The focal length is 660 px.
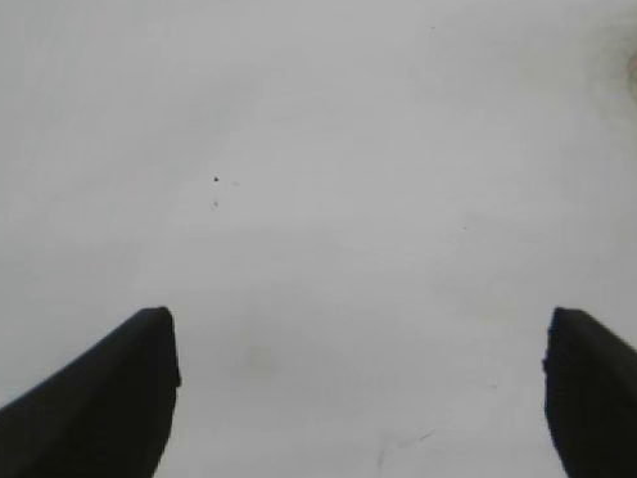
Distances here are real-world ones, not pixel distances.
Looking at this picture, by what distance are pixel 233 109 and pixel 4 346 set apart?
0.202 metres

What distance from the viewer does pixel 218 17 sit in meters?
0.514

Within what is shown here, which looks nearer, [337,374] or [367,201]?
[337,374]

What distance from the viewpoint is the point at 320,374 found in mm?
355

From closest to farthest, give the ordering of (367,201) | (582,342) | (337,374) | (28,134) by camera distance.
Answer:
(582,342) < (337,374) < (367,201) < (28,134)

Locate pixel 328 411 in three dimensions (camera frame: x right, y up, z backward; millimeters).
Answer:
(5, -88, -344)

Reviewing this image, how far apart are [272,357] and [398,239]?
101mm

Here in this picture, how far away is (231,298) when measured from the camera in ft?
1.257

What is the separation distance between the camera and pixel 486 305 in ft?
1.201

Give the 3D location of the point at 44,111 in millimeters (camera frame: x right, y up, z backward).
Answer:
(-190, 89, -474)

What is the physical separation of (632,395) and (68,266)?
1.205 ft

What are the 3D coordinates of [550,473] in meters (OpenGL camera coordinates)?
(0.111, -0.112, -0.318)

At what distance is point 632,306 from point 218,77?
31.2 cm

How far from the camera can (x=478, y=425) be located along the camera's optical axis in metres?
0.333

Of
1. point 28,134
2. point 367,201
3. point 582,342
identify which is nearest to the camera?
point 582,342

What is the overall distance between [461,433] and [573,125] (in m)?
0.220

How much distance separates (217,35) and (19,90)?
145 millimetres

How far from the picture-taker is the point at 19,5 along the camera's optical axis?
53.9cm

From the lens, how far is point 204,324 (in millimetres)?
376

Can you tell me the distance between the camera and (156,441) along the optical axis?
117mm

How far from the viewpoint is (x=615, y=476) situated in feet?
0.311

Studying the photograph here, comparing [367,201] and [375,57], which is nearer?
[367,201]

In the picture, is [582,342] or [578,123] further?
[578,123]
